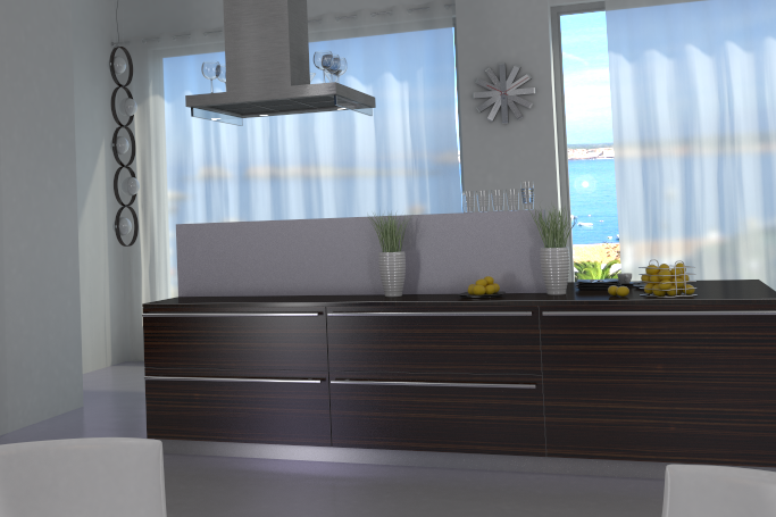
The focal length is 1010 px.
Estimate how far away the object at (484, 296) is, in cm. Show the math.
Endpoints: (459, 296), (502, 297)
True size ≈ 22.9 cm
Size in the image = √((502 − 459)² + (297 − 296)²) = 43 px
Depth = focal length × true size ÷ size in the image = 1010 × 22.9 ÷ 43 = 537.9 cm
